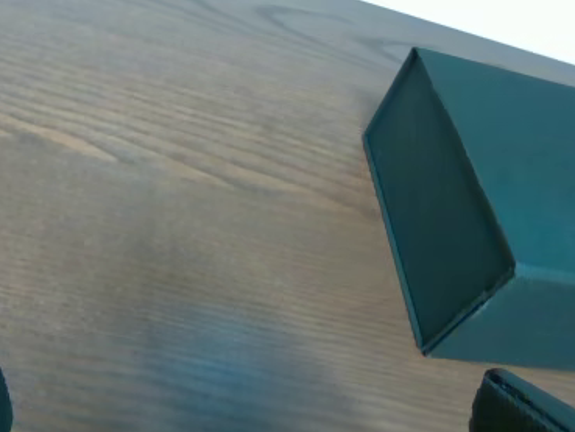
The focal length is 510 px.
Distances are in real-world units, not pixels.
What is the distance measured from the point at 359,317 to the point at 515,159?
0.391 ft

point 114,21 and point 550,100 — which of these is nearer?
point 550,100

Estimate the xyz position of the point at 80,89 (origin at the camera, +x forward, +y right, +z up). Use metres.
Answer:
(0.331, -0.141, 0.086)

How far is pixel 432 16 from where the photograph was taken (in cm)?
63.5

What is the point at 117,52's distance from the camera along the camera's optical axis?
0.373 m

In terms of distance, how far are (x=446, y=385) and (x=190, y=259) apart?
5.95 inches

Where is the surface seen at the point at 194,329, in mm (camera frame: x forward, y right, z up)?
(244, -46, -56)

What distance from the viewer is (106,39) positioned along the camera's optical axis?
0.379 m

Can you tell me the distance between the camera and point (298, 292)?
282 millimetres

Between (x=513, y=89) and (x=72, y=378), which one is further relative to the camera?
(x=513, y=89)

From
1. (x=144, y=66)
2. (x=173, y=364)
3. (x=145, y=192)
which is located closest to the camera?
(x=173, y=364)

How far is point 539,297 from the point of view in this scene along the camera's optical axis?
9.53 inches

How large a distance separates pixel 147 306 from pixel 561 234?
0.662ft

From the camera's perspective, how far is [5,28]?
0.346 m

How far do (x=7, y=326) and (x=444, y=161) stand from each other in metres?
0.240

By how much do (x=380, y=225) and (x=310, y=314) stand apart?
95mm

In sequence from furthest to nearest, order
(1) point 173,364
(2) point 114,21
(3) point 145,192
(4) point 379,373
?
(2) point 114,21 > (3) point 145,192 > (4) point 379,373 > (1) point 173,364

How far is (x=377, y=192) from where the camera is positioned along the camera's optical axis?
363mm

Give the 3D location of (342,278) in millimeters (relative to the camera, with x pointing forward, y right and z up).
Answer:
(300, 31, -36)

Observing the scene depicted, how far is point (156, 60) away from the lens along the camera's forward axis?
0.383 meters

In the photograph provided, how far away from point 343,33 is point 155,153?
11.17 inches

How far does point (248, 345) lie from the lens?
25.0 centimetres

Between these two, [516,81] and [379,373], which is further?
[516,81]
